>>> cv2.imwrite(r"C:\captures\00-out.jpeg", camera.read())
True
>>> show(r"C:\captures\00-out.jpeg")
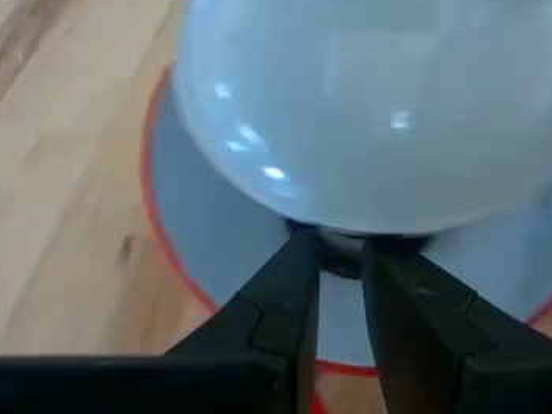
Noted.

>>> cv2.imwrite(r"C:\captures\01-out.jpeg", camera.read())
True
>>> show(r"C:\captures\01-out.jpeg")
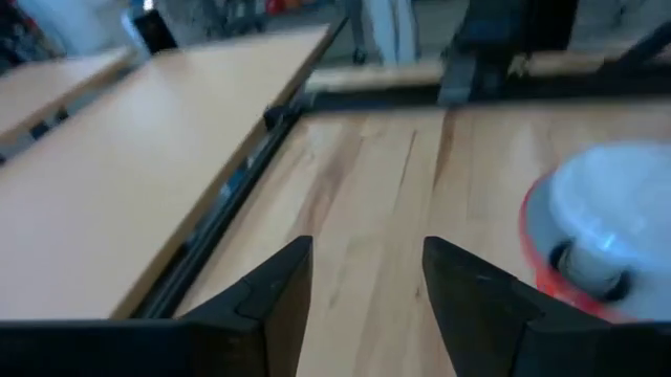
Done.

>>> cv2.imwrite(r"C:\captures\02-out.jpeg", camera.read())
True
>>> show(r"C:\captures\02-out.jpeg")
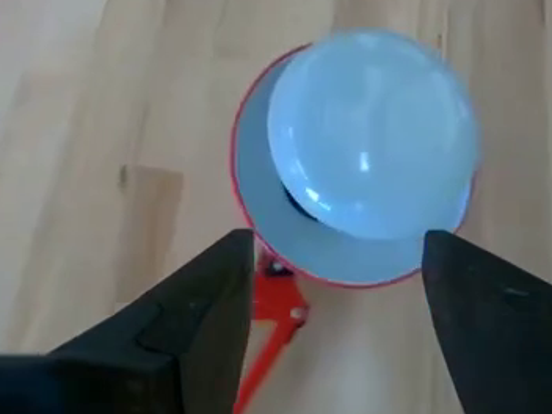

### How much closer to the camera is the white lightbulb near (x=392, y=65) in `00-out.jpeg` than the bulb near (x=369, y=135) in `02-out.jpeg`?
4.5 in

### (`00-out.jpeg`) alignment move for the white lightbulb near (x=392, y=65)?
Right: 0.3 in, up: 1.6 in

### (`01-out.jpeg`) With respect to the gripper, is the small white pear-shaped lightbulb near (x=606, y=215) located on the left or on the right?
Right

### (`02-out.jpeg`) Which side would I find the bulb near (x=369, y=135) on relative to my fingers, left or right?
Right

